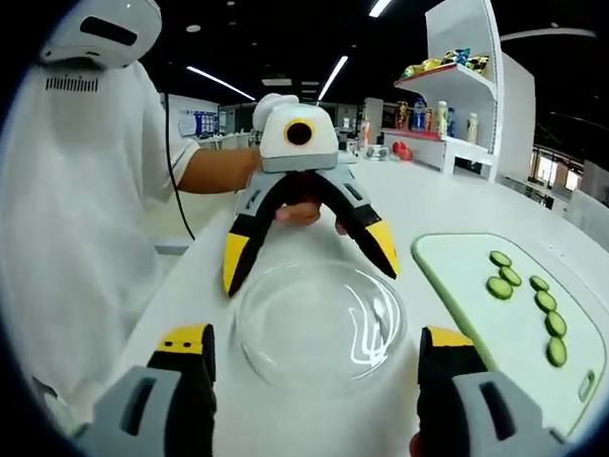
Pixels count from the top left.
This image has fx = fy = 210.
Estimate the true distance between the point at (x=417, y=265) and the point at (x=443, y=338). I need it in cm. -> Estimated: 12.3 centimetres.
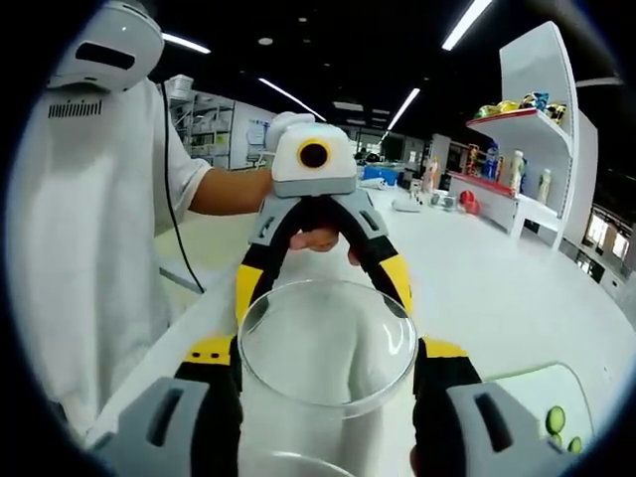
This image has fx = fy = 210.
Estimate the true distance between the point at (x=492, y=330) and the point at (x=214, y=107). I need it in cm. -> Estimated: 540.2 centimetres.
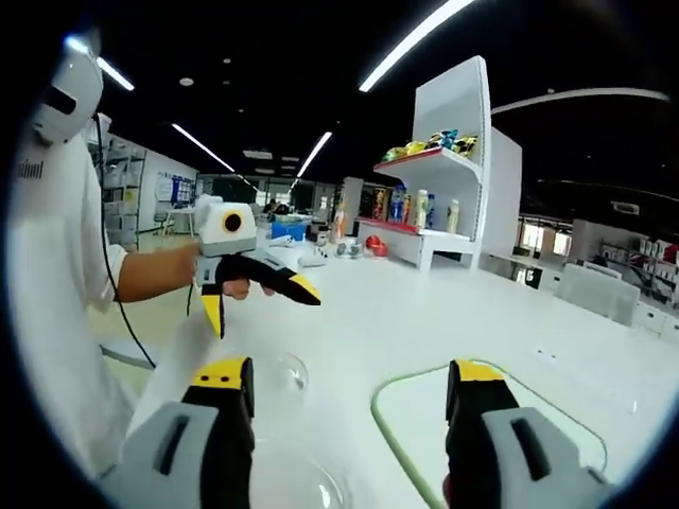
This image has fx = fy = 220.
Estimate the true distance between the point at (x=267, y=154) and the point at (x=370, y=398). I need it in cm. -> Estimated: 665.1 centimetres.
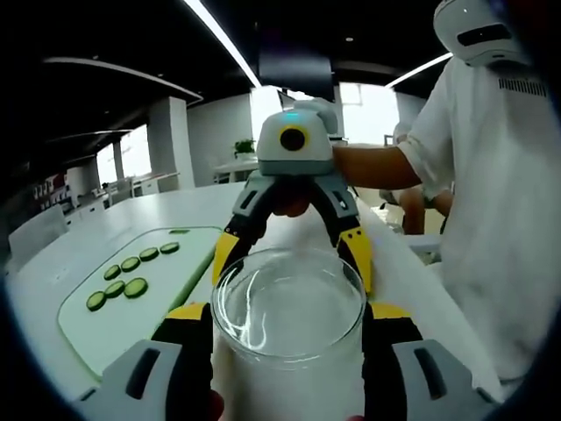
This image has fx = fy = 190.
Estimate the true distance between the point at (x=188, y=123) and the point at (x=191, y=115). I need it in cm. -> Estimated: 25.1 centimetres.
